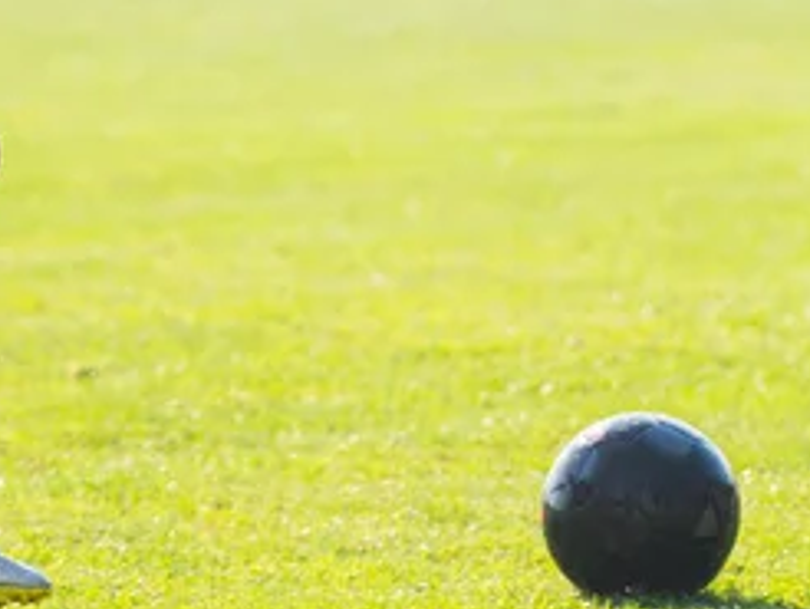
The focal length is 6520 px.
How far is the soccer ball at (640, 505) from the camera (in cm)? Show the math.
Opposite edges: (540, 505), (740, 505)
Real span ≈ 31.5 cm
Span in the image = 740 − 540 = 200 px
Distance = focal length × real span / span in the image = 6520 × 31.5 / 200 = 1026.9 cm
